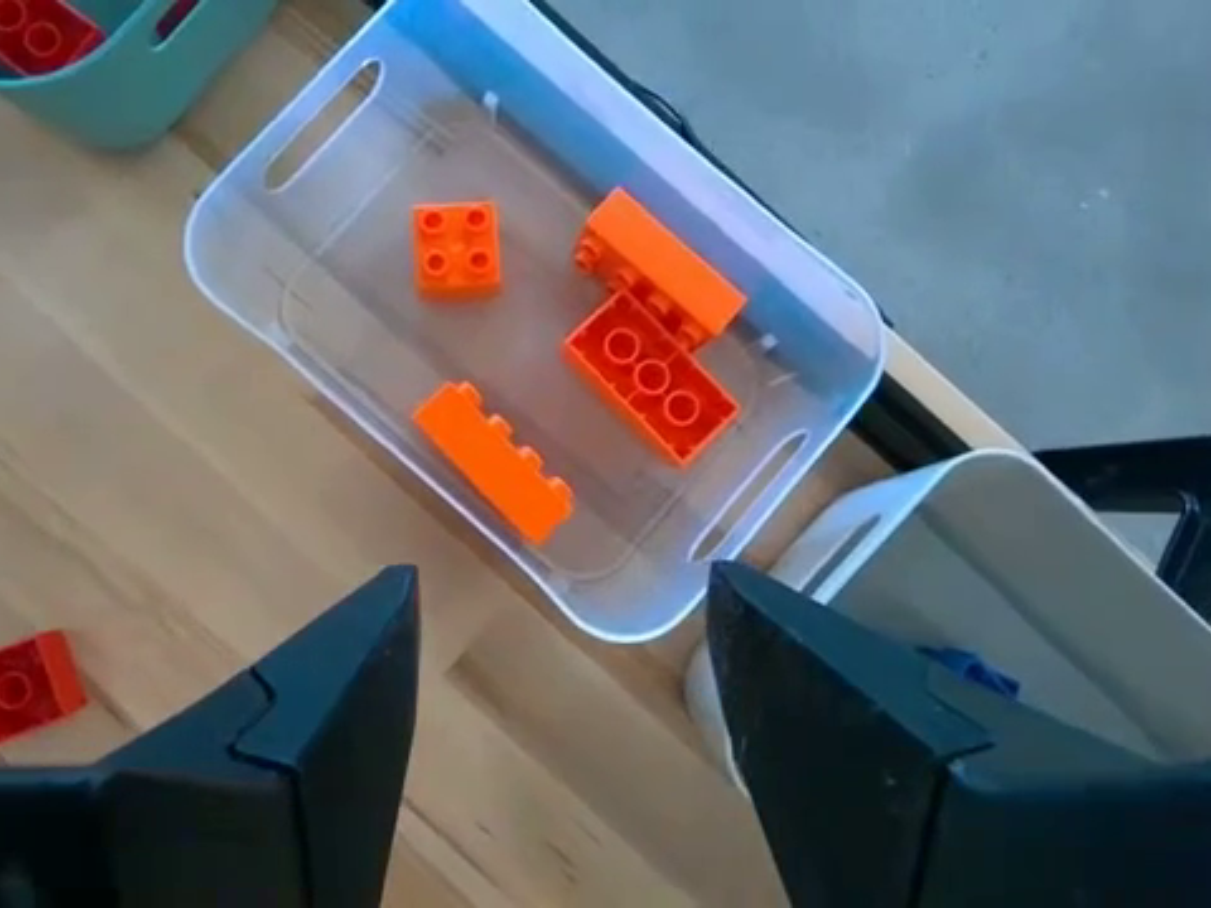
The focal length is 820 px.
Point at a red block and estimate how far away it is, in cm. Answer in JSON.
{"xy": [21, 679], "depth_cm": 29.5}
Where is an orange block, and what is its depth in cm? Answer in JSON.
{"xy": [533, 495], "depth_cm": 29.3}
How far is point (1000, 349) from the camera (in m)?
1.26
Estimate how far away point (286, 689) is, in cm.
7.1
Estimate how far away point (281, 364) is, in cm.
33.1
